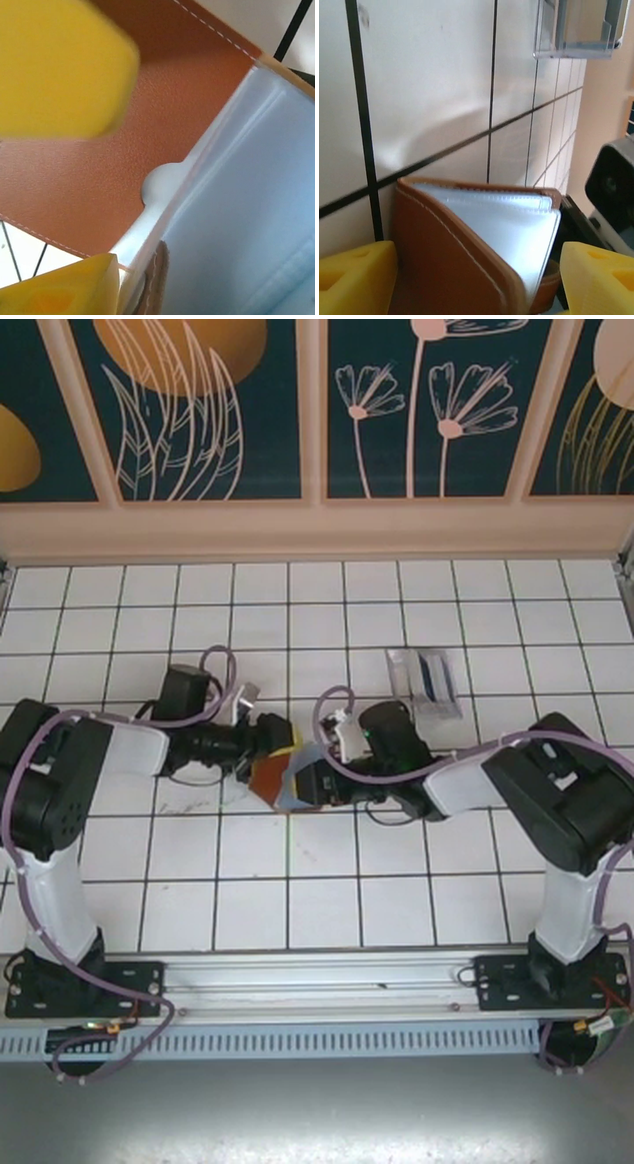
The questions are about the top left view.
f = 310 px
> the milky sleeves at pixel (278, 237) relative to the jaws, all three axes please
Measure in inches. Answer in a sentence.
Along the gripper's own axes, the milky sleeves at pixel (278, 237) are offset from the fingertips by 1.1 inches right, 0.6 inches up and 0.2 inches back.
